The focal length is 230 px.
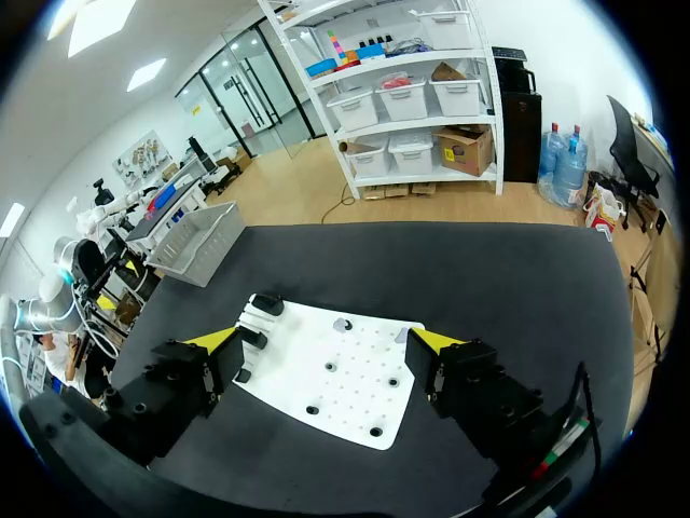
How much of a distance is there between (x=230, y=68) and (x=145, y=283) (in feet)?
12.321

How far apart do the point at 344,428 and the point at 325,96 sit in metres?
2.433

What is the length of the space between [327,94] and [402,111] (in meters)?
1.130

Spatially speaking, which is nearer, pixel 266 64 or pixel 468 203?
pixel 468 203

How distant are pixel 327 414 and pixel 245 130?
468.5 cm

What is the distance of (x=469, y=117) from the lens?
97.3cm

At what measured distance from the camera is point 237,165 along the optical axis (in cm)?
375.7

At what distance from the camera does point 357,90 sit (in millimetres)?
1294

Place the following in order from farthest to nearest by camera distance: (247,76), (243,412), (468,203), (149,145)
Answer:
(149,145) > (247,76) > (468,203) > (243,412)

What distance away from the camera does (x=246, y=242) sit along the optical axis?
1.796ft

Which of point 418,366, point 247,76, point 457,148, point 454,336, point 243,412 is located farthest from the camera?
point 247,76

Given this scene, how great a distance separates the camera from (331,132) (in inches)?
56.48

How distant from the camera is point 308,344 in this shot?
0.290 m

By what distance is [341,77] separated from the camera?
1078mm

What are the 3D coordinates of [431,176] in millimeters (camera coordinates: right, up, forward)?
(691, 516, 1405)

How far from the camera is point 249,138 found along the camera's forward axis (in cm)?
390.4

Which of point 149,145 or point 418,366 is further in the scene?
point 149,145

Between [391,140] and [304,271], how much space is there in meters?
1.432

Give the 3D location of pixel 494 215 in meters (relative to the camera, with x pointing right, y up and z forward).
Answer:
(1.045, 0.232, 1.180)

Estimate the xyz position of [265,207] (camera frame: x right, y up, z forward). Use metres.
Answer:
(-0.720, 0.480, 2.412)

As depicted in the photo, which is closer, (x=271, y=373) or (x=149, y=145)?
(x=271, y=373)

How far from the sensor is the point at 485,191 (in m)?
1.330

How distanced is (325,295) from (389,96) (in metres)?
1.251
